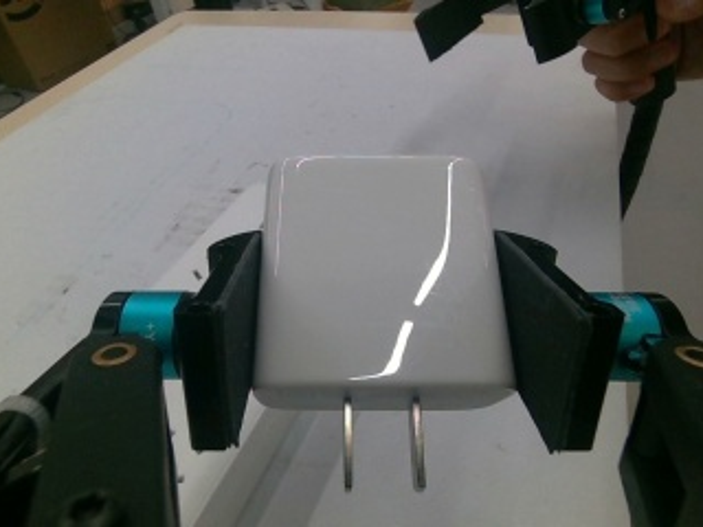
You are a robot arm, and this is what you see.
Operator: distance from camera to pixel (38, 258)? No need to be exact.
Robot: 30 cm.
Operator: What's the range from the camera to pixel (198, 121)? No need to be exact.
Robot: 42 cm.
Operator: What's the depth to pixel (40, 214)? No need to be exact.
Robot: 34 cm.
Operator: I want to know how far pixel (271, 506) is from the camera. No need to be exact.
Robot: 18 cm.
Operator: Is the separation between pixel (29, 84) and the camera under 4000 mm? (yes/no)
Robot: Yes.
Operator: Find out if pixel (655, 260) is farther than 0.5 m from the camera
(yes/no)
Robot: Yes.
